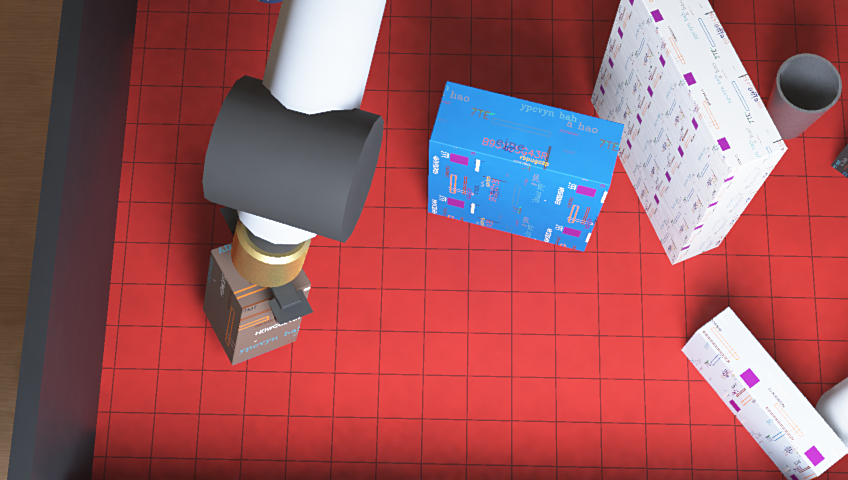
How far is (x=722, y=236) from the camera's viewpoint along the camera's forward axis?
4.484 ft

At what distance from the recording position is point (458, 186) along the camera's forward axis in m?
1.32

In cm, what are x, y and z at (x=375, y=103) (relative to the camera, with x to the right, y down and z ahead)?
(-5.3, -15.0, 145.4)

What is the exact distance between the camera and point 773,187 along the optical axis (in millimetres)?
1425

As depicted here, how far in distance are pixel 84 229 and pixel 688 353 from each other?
616 millimetres

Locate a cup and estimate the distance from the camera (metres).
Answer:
[804,91], 1.424 metres

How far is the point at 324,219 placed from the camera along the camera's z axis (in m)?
1.06

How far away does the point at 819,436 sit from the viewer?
1257 millimetres

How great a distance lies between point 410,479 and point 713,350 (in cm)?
32.5

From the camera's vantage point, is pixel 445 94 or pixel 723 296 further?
pixel 723 296

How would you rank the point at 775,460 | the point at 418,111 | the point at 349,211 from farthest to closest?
the point at 418,111
the point at 775,460
the point at 349,211

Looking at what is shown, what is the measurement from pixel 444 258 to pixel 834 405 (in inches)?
16.43

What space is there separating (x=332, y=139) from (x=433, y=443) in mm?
414

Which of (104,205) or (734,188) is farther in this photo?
(104,205)

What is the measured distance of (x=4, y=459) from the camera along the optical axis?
2.19 m

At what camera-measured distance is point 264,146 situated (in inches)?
41.31

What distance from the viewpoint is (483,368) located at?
1363 mm

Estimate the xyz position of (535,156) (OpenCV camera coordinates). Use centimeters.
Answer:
(10.2, -7.7, 121.8)
